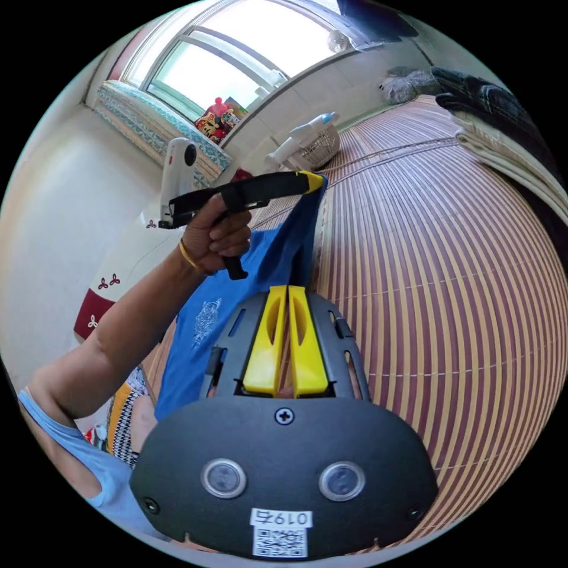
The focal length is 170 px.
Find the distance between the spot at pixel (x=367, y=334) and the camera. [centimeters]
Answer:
Approximately 22.5 cm.
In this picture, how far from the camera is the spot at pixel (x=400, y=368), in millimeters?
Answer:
Looks like 170 mm.
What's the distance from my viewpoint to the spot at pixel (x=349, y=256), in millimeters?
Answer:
About 324 mm.
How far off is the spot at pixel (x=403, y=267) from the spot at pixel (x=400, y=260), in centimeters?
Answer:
Straight line: 1.6 cm.
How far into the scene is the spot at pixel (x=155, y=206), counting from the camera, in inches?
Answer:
Looks like 73.0 in.
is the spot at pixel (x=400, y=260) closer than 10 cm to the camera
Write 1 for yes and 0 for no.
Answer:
0
